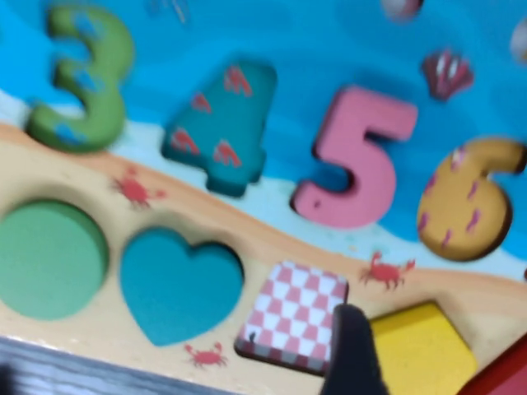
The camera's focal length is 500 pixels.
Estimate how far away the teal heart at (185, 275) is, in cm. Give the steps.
True size ~ 2.8 cm
Edges: (127, 305), (232, 252)
Apparent size = sqrt((232 - 127)**2 + (305 - 252)**2) = 118 px
Depth = focal length * true size / apparent size = 500 * 2.8 / 118 = 11.9 cm
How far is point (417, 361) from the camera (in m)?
0.135
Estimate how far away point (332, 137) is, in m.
0.116
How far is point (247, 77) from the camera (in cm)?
11.7
